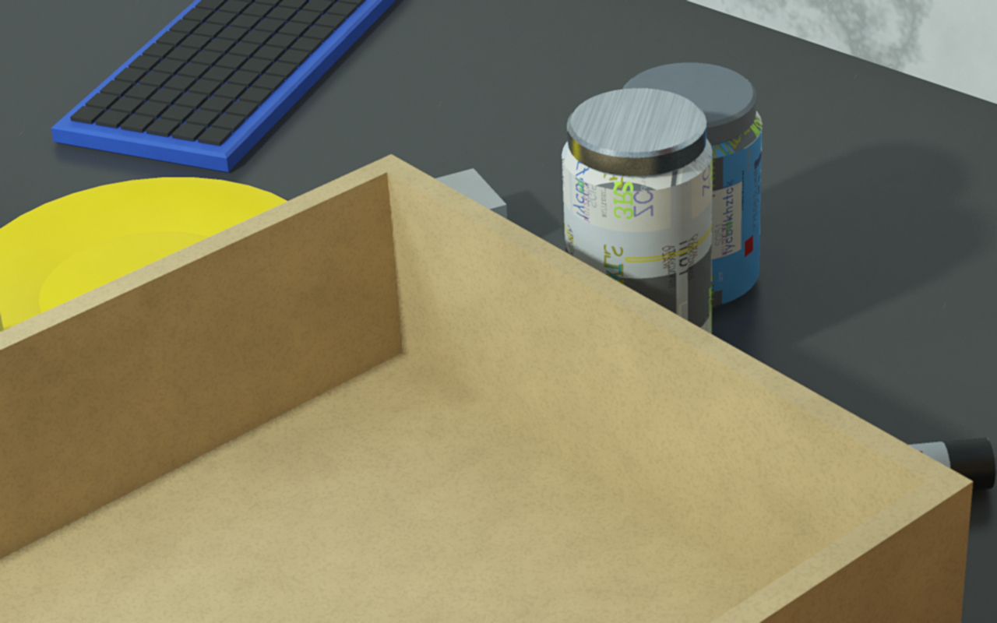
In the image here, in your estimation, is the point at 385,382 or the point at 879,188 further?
the point at 879,188

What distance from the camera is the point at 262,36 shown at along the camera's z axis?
1.61 meters

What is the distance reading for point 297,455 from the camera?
122.6 centimetres

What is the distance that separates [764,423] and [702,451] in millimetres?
55

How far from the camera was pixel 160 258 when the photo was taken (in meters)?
1.39

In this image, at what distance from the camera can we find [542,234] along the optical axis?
1405 mm

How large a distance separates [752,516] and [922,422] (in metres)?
0.17

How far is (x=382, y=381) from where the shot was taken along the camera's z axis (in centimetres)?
127.8

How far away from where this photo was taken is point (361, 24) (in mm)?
1631

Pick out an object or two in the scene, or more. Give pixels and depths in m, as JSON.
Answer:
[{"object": "jar", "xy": [642, 196], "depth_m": 1.186}]

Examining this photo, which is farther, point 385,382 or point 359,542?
point 385,382

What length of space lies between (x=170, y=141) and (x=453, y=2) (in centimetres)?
27.8

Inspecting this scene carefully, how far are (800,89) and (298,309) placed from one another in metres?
0.46

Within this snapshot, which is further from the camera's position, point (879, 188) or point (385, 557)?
point (879, 188)

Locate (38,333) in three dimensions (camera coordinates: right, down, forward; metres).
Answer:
(-0.223, 0.011, 1.124)

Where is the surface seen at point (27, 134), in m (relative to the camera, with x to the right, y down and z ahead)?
(-0.312, -0.118, 1.540)

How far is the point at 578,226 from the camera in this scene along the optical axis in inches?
47.84

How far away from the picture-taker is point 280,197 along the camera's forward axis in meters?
1.46
